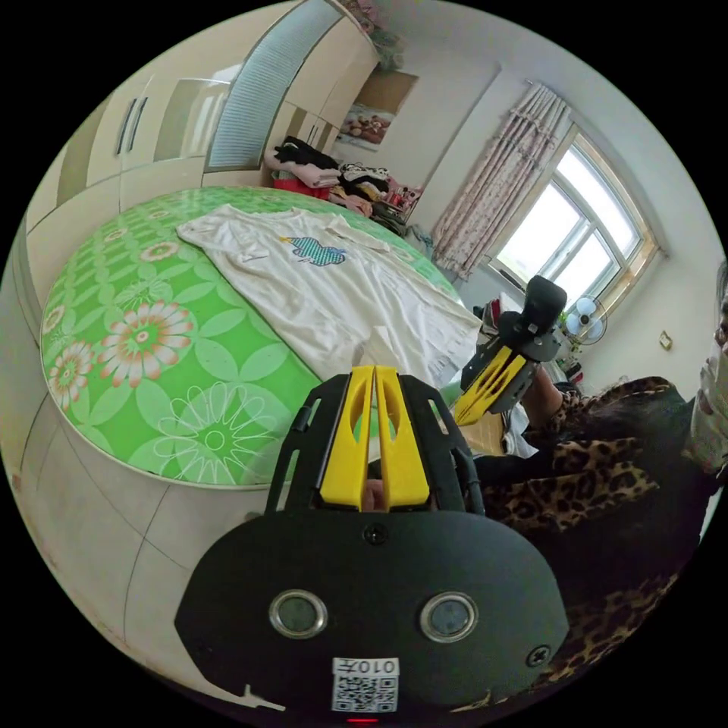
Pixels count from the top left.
Question: What distance separates the spot at column 427, row 422 from the camera? A rough figure will do.
Answer: 8 cm

Question: What distance separates the spot at column 293, row 380 from the camera? A rough figure will do.
Answer: 22 cm

Question: What distance separates the spot at column 403, row 281 from the camera? A rough figure will do.
Answer: 51 cm

Question: What distance separates the spot at column 414, row 367 from the camera? A rough figure will do.
Answer: 32 cm

Question: What distance separates the spot at column 516, row 516 from the camera? A rough figure will do.
Answer: 23 cm

Question: What distance separates the spot at column 497, row 225 from the camera? A rough figure will do.
Answer: 150 cm

